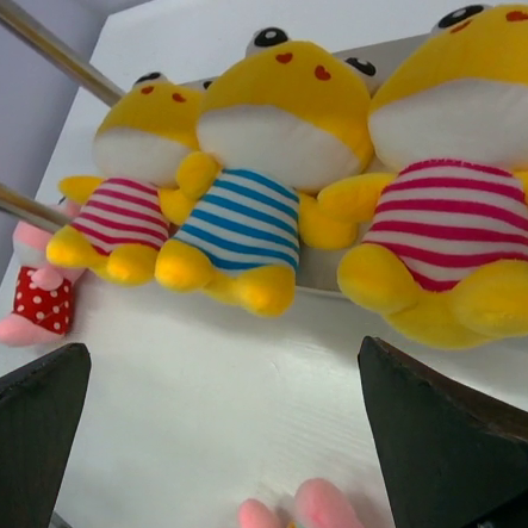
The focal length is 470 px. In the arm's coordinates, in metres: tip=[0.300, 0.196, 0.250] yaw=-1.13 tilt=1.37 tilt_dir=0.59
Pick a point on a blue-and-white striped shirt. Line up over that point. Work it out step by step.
Blue-and-white striped shirt: pixel (243, 221)
Spot straight below the gripper: (430, 436)
Offset right in the image ≈ -0.054 m
Offset up in the image ≈ 0.120 m
Image right, in the arm's axes = (cos(yaw), sin(yaw)) = (cos(-1.13), sin(-1.13)) = (0.427, -0.904)
Image up, in the arm's axes = (-sin(yaw), cos(yaw)) = (0.904, 0.427)
Move = offset right × image right + offset up × image up = -0.054 × (0.427, -0.904) + 0.120 × (0.904, 0.427) = (0.085, 0.100) m
Goal = tip + move = (0.300, 0.196) + (0.085, 0.100) = (0.385, 0.296) m
Distance to move = √(0.085² + 0.100²) = 0.131 m
Lined up to begin with (within 0.02 m)? 0.131 ≥ 0.02, so no
